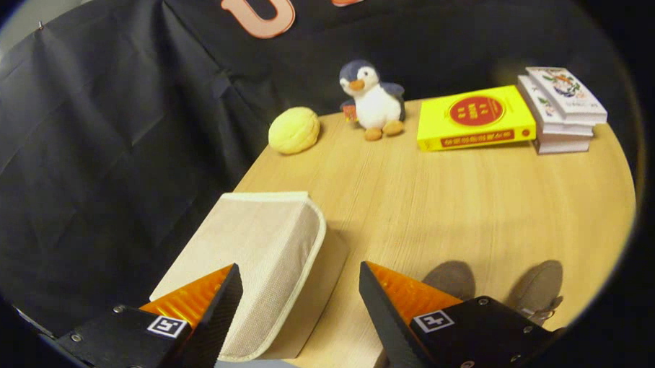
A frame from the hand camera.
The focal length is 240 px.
The photo places the beige fabric storage box at (255, 263) at a depth of ten inches.
From the viewpoint of this photo, the spot at pixel (394, 234) is fifteen inches away.
Measured from the camera, the spot at pixel (167, 99) is thirty-one inches away.
Looking through the camera, the wooden table at (463, 211) is about fourteen inches away.
The beige fabric storage box at (255, 263) and the yellow book at (473, 117) sit about twenty inches from each other.
